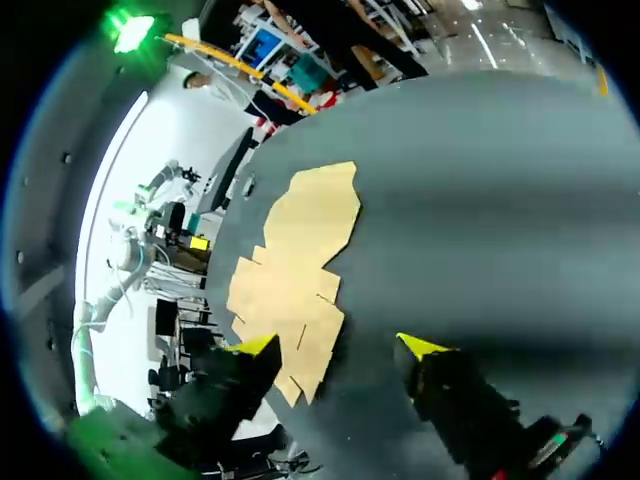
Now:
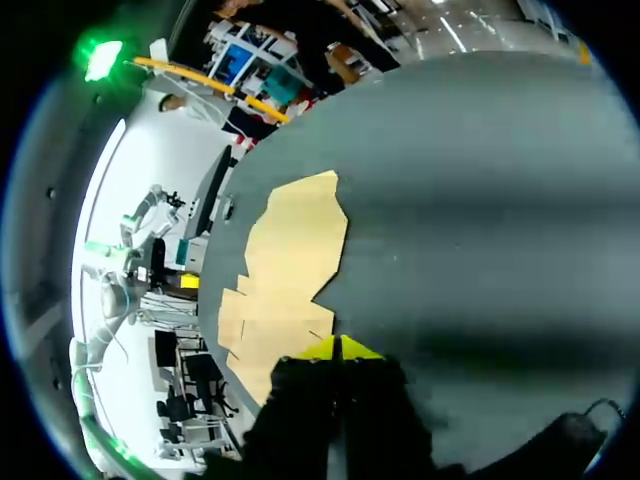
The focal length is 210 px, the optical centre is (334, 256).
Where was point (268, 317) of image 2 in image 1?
[279, 284]
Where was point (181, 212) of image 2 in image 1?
[196, 187]
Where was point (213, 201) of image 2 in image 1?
[230, 179]
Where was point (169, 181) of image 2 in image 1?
[186, 157]
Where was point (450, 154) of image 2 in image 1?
[452, 159]
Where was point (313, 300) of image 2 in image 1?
[324, 267]
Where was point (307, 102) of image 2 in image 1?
[331, 93]
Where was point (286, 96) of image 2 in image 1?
[310, 85]
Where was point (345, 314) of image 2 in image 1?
[350, 281]
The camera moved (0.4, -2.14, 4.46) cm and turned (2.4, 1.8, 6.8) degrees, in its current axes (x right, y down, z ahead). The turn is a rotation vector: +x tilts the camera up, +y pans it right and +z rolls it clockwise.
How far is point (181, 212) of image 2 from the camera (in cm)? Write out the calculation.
Same point in image 1: (196, 187)
Lens distortion: too large to triangulate
Depth ≈ 248.8 cm
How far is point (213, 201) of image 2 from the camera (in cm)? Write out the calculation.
Same point in image 1: (230, 179)
Lens distortion: too large to triangulate
Depth ≈ 123.2 cm
